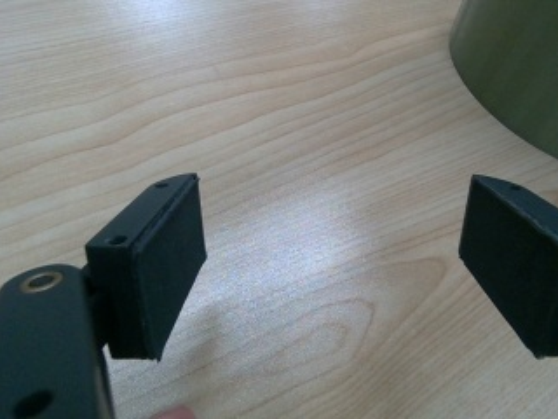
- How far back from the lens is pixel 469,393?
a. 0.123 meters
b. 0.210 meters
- a. 0.123 meters
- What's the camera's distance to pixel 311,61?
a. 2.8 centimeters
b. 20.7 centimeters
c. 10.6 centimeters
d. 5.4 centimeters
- b. 20.7 centimeters
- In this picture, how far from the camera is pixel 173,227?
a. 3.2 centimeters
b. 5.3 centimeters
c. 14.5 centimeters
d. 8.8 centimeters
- d. 8.8 centimeters
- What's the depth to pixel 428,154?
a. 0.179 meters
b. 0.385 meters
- a. 0.179 meters
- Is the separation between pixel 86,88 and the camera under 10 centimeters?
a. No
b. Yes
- a. No
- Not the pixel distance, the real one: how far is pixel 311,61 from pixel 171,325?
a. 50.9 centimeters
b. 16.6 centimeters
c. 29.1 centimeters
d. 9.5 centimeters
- b. 16.6 centimeters
